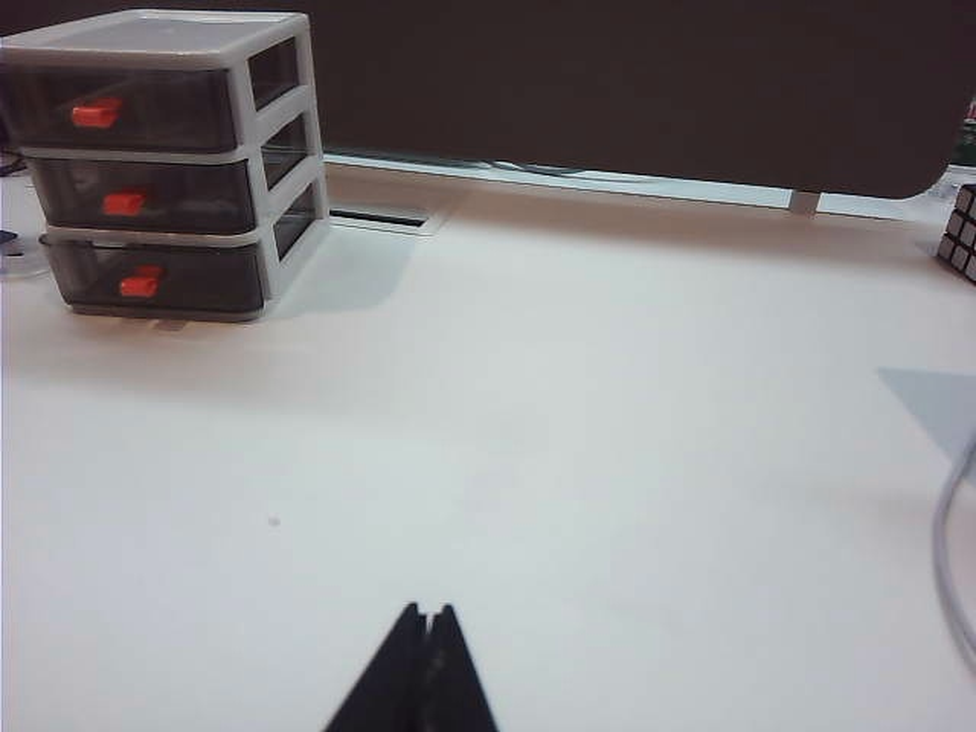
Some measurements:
The forward distance from the fingertips along the gripper's axis to the drawer at x=86, y=194 is 33.2 centimetres.
